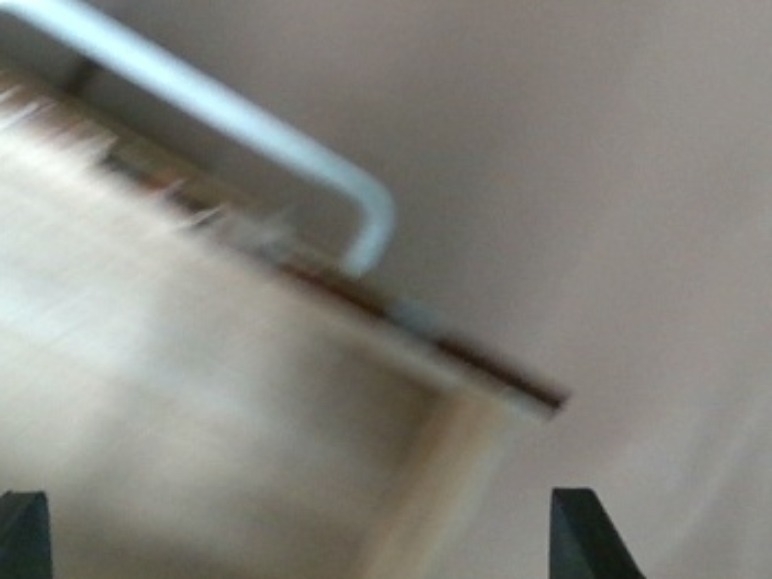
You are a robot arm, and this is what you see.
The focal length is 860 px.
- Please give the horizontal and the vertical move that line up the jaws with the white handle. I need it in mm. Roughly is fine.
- 140 millimeters left, then 132 millimeters up.
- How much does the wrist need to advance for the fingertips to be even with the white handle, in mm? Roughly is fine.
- 268 millimeters.
